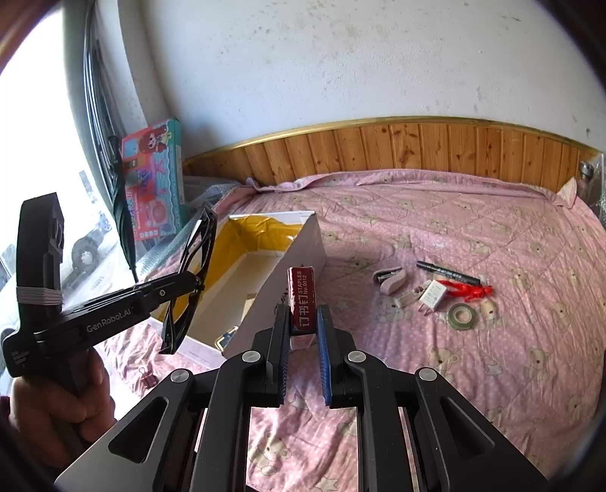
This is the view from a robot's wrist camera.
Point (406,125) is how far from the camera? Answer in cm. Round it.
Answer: about 58 cm
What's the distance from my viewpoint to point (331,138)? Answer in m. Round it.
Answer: about 0.71 m
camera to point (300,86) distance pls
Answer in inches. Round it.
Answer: about 25 in
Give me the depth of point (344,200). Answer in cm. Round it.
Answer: about 69 cm
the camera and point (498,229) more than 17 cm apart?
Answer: yep
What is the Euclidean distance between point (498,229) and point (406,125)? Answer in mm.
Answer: about 397 mm
